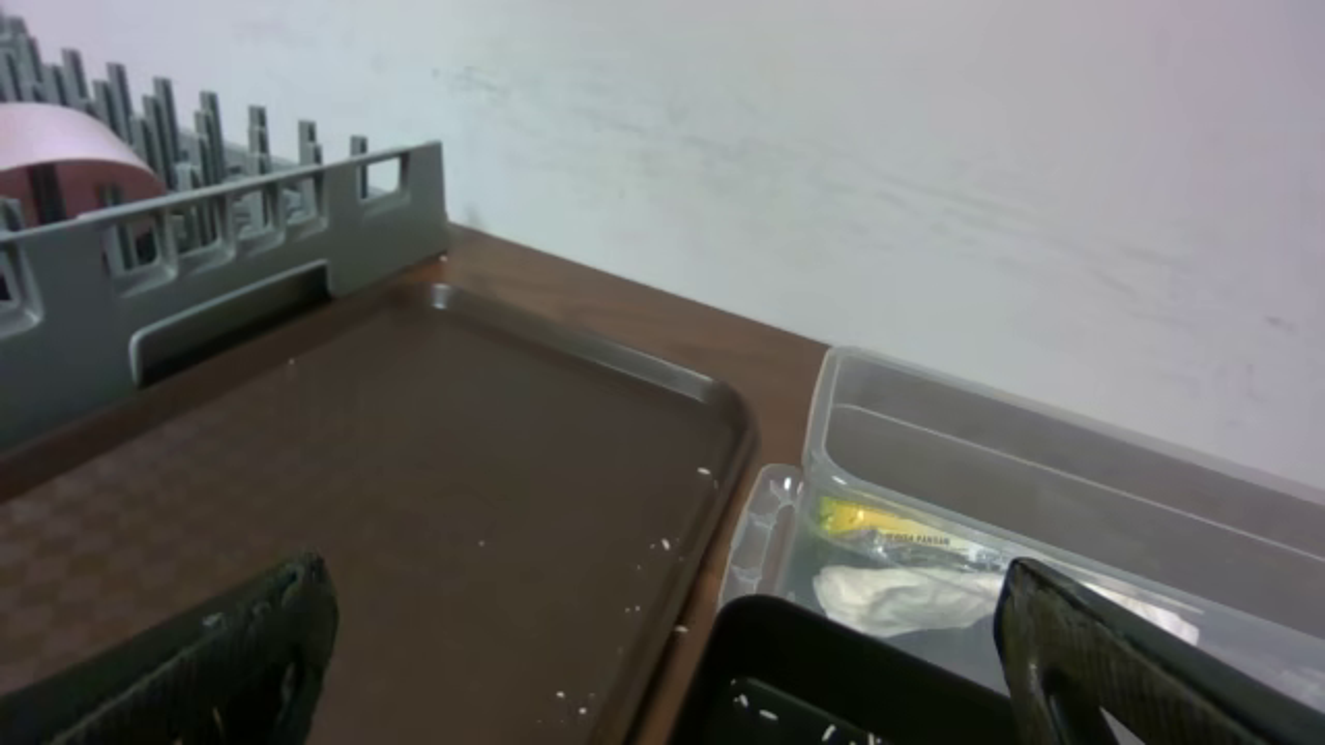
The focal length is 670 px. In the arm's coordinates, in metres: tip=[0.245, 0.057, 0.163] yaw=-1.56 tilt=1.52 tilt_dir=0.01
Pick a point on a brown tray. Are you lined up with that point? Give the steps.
Brown tray: pixel (435, 437)
Where the gripper would land, going straight down: below the image
Gap right in the image ≈ -0.105 m
Gap up in the image ≈ 0.252 m
Image right, in the arm's axes = (cos(yaw), sin(yaw)) = (cos(-1.56), sin(-1.56)) = (0.011, -1.000)
Image up, in the arm's axes = (-sin(yaw), cos(yaw)) = (1.000, 0.011)
Move = gap right · image right + gap up · image up = -0.105 · (0.011, -1.000) + 0.252 · (1.000, 0.011) = (0.251, 0.108) m
Goal = tip + move = (0.245, 0.057) + (0.251, 0.108) = (0.496, 0.165) m
Distance to move = √(0.251² + 0.108²) = 0.273 m
Lined up (within 0.02 m)? 0.273 ≥ 0.02, so no
